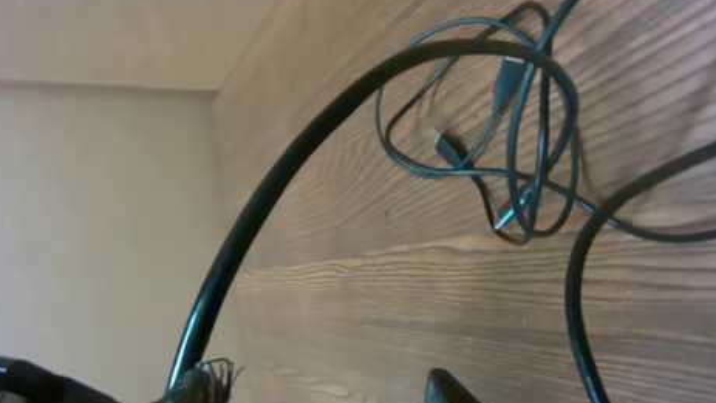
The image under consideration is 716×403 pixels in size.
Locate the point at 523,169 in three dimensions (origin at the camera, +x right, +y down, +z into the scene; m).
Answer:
(0.115, -0.023, 0.357)

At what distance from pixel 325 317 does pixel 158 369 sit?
0.49m

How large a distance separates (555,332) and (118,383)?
0.86 m

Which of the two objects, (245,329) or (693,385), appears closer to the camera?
(693,385)

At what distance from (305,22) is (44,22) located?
1.239 ft

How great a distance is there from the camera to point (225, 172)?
104.3 cm

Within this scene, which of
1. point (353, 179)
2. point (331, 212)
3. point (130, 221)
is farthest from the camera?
point (130, 221)

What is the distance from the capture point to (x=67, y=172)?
3.076ft

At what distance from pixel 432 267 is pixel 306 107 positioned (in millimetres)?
307

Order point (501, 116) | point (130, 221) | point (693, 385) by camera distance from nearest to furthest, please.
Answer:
1. point (693, 385)
2. point (501, 116)
3. point (130, 221)

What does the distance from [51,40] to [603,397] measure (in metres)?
0.83

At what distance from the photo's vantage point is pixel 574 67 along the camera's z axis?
31.6 centimetres

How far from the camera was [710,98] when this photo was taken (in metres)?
0.25

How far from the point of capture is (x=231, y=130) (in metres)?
0.97

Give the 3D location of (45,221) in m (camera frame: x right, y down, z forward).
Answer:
(-0.588, 0.038, 0.908)

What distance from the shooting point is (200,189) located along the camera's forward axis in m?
1.06

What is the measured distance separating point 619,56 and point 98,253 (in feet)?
3.08

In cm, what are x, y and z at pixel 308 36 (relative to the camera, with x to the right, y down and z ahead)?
(-6.4, -21.0, 63.7)

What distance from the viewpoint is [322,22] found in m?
0.60

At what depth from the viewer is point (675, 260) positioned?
10.77 inches

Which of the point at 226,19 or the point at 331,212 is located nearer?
the point at 331,212

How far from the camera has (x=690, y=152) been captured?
26.3 cm
